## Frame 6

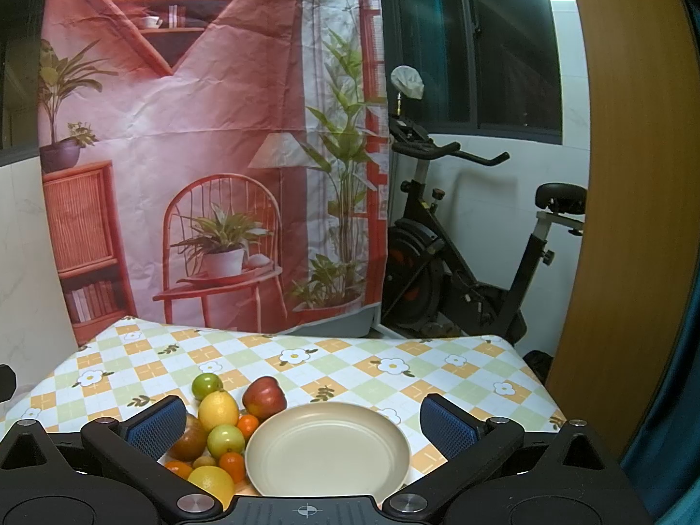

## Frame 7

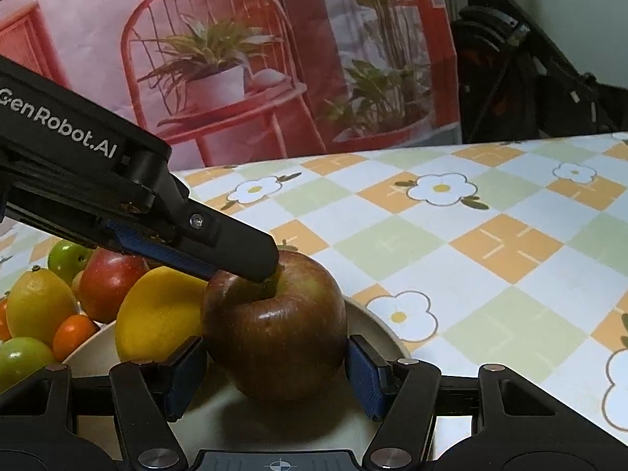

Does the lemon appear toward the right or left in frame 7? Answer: Left
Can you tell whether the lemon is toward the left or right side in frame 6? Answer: Left
